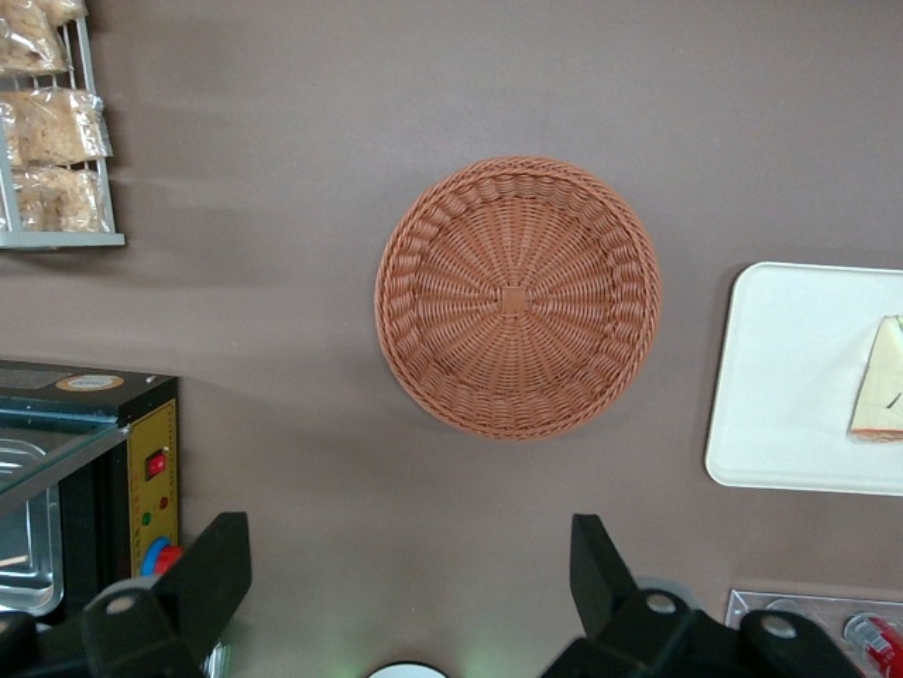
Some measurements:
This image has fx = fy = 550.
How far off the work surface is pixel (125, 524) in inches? 4.8 inches
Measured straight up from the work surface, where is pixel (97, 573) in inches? 5.1 inches
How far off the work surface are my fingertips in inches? 18.4 inches
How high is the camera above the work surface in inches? 24.3 inches
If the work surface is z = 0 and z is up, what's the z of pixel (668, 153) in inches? 0.0 inches
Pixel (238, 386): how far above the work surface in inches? 0.0 inches
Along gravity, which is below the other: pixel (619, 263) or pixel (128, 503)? Pixel (619, 263)
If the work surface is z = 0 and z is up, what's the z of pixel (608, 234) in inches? 1.2 inches
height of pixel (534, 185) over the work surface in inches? 1.3 inches
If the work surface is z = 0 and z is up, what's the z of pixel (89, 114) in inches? 1.6 inches
